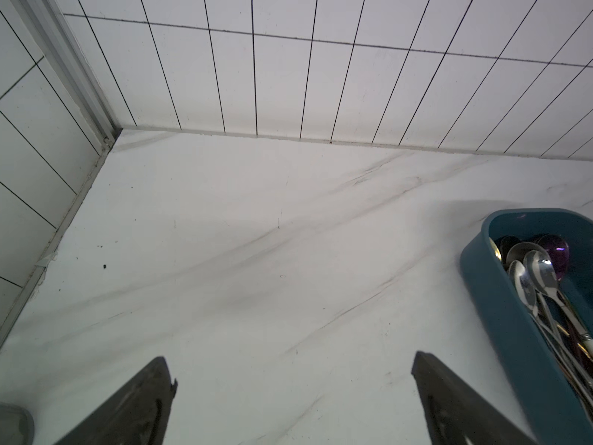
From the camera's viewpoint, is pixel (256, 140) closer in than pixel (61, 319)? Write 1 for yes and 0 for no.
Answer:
0
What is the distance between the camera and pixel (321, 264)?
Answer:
Around 30.7 cm.
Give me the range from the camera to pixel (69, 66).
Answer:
Around 32.7 cm.
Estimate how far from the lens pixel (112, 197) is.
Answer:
Around 32.7 cm.
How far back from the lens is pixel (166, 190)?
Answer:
Around 34.1 cm.
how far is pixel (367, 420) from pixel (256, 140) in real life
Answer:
Around 37.2 cm.
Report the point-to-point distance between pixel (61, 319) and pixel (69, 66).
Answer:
Around 30.8 cm.
